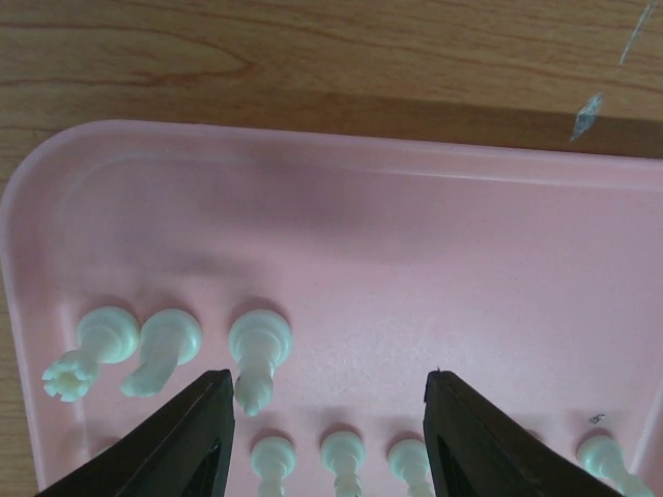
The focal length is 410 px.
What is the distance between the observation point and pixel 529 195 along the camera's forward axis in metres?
0.121

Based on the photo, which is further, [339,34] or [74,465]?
[74,465]

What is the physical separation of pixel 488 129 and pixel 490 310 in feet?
0.186

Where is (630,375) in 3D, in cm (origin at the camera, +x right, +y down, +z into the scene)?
(10.8, 4.4, 14.2)

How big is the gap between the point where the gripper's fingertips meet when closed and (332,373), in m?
0.040

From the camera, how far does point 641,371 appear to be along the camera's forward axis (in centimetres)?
14.2

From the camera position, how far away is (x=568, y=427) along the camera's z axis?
0.484ft

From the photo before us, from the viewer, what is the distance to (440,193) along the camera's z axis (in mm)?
119

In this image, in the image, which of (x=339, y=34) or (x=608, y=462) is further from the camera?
(x=608, y=462)

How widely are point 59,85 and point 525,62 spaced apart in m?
0.127

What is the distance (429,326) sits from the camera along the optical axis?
132mm

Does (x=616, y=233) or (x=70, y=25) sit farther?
(x=616, y=233)

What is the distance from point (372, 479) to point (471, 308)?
75 mm

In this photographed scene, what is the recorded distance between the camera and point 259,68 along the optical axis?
10.9cm

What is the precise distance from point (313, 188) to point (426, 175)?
1.29 inches

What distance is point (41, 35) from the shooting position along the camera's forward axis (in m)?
0.103

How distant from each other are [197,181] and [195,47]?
0.116ft

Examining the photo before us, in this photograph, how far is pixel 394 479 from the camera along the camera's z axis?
0.150 meters

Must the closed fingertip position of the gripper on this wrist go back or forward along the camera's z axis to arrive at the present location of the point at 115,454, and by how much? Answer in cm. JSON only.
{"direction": "back", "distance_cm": 3.8}

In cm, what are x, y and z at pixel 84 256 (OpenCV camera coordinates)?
(-7.1, 0.2, 11.7)

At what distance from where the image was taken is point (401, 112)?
4.50 inches

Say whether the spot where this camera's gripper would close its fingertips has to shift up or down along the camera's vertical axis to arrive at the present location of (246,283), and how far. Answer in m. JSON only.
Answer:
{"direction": "up", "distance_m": 0.024}

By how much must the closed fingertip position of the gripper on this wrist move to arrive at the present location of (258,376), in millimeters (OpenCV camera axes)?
(-18, -2, 8)

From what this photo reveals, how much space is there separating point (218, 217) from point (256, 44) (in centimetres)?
4.8

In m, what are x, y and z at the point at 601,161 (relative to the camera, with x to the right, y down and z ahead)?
(0.075, -0.025, 0.110)
